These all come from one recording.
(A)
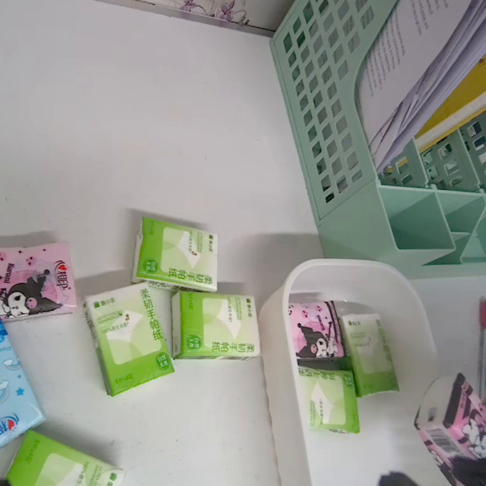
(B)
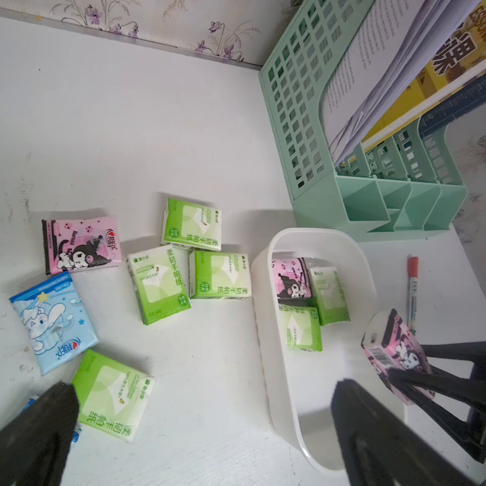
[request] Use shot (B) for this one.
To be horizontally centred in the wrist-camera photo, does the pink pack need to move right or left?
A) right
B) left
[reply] A
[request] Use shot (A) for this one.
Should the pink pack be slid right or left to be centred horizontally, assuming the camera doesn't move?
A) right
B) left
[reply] A
